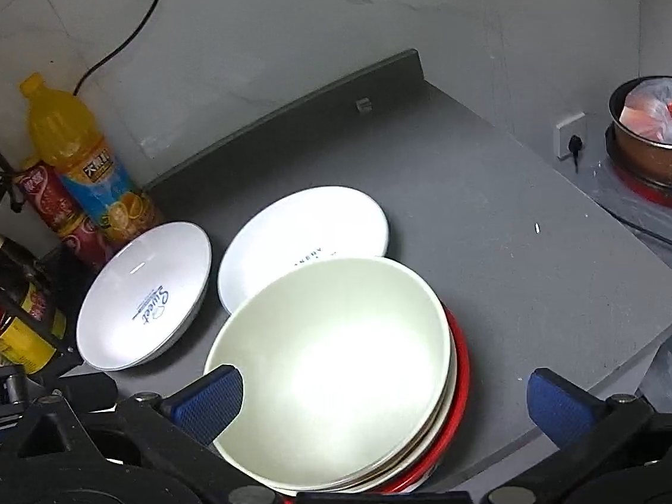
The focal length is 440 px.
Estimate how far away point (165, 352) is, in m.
0.40
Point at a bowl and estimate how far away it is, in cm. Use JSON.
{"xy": [144, 298], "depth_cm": 44.9}
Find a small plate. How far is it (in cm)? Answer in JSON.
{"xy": [316, 223], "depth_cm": 43.2}
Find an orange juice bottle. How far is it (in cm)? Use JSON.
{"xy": [62, 127], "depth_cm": 36.8}
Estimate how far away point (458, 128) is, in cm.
50.0
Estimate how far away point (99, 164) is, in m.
0.42
